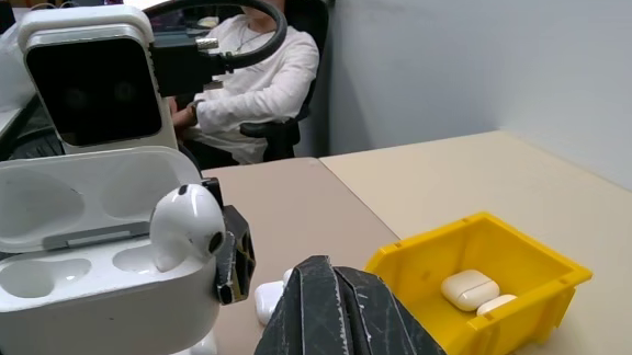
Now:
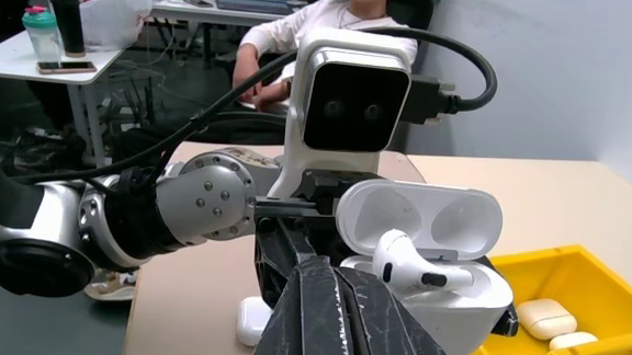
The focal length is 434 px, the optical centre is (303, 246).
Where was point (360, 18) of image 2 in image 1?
[259, 32]
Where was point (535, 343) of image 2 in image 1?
[463, 315]
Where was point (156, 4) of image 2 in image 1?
hidden
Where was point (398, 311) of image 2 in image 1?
on the gripper
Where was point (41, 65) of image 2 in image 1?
out of view
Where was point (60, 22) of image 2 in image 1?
out of view
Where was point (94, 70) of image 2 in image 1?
out of view
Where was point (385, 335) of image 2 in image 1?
on the gripper
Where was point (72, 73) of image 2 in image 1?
out of view
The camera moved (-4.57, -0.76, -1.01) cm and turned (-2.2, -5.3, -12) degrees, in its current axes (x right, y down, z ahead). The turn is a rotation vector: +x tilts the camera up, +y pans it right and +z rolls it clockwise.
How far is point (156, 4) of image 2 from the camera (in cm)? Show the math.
Same point in image 1: hidden, so can't triangulate
Depth by eye: about 136.7 cm
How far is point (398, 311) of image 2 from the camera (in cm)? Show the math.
Same point in image 1: it moves with the camera, so can't triangulate
Depth by eye: about 7.2 cm
